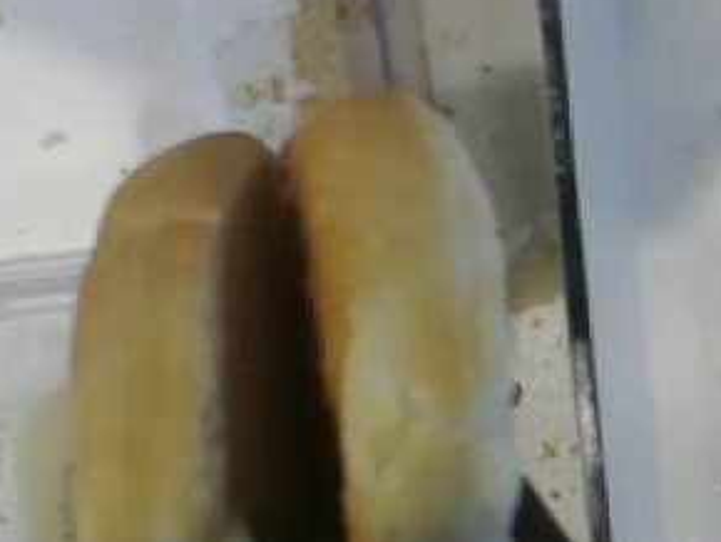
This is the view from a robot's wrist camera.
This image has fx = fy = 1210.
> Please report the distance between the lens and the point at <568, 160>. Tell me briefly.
Somewhere near 17.2 cm.
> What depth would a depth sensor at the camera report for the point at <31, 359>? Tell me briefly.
About 19.8 cm from the camera.
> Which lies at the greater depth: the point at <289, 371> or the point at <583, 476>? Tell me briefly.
Probably the point at <583, 476>.
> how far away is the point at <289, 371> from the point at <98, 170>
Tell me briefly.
Around 7.8 cm.
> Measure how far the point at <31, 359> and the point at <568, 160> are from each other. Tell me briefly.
My estimate is 9.1 cm.
